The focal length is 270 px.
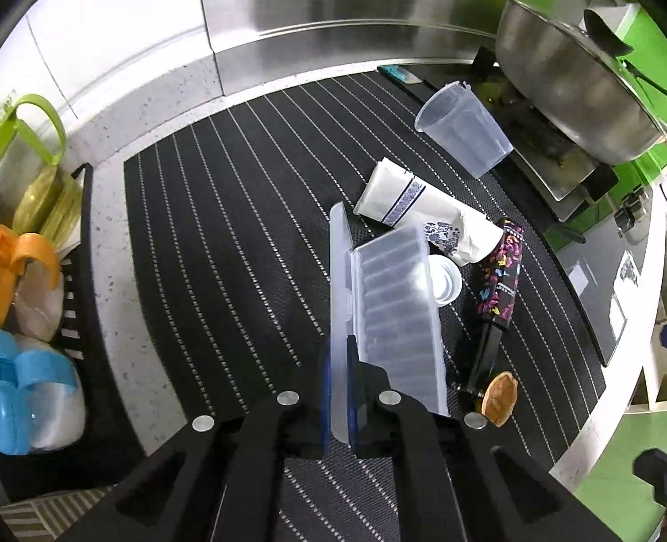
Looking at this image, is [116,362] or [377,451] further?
[116,362]

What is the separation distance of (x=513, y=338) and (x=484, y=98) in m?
0.280

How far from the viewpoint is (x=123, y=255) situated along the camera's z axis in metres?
0.164

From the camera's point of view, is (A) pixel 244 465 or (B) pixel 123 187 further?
(B) pixel 123 187

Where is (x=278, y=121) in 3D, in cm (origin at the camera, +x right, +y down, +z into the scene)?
(-5.0, -13.5, 21.7)

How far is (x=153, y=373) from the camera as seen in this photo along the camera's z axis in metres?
0.138

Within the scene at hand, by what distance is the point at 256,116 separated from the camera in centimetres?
22.0

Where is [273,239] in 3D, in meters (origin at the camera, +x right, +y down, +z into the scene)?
(-0.039, -0.021, 0.173)

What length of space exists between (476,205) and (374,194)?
9.5 centimetres

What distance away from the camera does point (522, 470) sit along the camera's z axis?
0.042 m

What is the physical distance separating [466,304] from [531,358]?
0.231 feet

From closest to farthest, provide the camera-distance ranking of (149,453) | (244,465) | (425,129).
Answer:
(244,465) < (149,453) < (425,129)

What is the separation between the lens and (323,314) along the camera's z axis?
0.518ft

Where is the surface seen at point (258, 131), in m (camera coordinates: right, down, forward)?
(-0.066, -0.123, 0.212)

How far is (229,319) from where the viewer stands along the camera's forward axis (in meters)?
0.153

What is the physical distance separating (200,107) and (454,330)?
0.312 m

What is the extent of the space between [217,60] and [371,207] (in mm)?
215

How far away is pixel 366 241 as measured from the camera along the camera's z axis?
17.6 cm

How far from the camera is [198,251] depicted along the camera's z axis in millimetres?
168

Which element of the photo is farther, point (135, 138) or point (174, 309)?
point (135, 138)

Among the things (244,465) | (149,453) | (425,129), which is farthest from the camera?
(425,129)

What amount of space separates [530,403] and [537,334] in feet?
0.172

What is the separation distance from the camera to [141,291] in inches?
6.12
